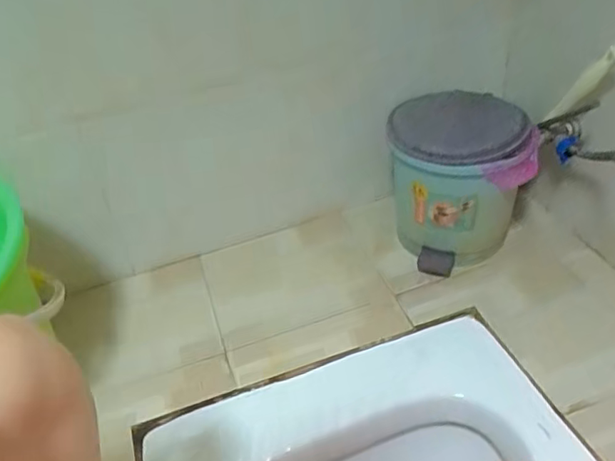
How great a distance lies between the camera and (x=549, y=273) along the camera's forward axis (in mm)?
949

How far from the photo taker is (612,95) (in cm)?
85.6

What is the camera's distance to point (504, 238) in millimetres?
1007

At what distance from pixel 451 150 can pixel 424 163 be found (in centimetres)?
4.7

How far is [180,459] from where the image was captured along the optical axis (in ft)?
2.55

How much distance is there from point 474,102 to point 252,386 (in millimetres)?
565

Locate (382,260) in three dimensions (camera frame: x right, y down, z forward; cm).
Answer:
(13.6, 5.5, 101.5)

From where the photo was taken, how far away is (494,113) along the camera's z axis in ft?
2.83

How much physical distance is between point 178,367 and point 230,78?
475 mm

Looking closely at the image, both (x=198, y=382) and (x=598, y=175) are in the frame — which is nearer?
(x=198, y=382)

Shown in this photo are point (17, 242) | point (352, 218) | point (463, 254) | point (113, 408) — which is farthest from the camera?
point (352, 218)

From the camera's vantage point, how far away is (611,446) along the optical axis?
73.4 centimetres

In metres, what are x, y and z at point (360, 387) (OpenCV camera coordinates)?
(0.079, 0.233, 0.831)

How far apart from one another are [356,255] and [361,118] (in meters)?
0.33

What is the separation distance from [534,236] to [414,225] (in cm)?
24.8

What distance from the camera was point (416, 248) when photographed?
99.7 centimetres

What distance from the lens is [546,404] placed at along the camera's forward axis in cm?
76.7

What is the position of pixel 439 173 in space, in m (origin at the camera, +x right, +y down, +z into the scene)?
(0.208, -0.090, 0.882)

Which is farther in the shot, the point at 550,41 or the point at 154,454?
the point at 550,41

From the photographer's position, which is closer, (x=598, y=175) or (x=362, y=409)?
(x=362, y=409)

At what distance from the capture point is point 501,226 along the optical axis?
0.98 meters

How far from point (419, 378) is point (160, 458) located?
38.6cm

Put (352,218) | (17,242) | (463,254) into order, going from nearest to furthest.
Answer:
(17,242) → (463,254) → (352,218)
